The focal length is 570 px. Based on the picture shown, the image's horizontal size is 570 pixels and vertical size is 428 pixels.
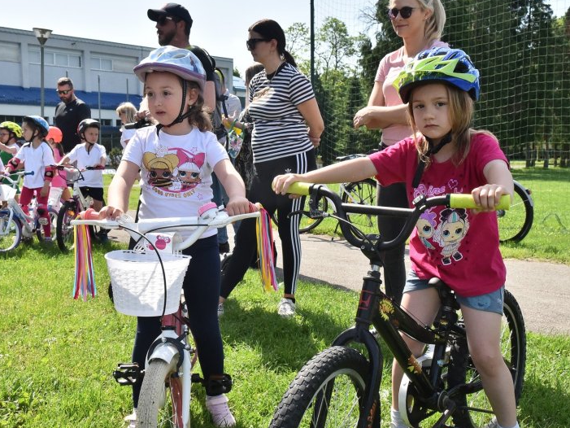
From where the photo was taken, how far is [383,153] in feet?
8.48

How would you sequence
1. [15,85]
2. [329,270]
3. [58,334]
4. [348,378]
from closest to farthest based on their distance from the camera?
[348,378] → [58,334] → [329,270] → [15,85]

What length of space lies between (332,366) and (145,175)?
142 cm

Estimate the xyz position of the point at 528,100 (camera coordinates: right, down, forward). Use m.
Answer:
(8.28, -3.85, 19.26)

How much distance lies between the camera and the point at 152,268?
81.3 inches

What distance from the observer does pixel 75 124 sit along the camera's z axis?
9.30m

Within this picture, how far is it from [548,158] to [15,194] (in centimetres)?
2673

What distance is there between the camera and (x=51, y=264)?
21.4 ft

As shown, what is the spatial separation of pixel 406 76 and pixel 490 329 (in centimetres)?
110

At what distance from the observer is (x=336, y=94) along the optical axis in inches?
667

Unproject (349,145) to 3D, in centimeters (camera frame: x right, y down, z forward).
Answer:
(193, -206, 1709)

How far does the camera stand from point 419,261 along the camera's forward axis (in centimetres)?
254

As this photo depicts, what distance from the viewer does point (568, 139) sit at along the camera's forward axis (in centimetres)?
2134

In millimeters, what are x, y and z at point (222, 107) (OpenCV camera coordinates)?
(-600, -1026, 5478)

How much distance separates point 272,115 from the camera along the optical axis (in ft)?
14.7

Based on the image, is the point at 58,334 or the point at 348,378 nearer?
the point at 348,378

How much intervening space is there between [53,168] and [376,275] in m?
7.03

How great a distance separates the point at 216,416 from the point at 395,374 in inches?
36.9

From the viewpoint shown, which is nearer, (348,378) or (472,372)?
(348,378)

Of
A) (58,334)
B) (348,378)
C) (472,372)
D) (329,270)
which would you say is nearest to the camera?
(348,378)

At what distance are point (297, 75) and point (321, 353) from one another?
2897 mm

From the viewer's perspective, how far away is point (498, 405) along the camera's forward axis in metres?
2.46
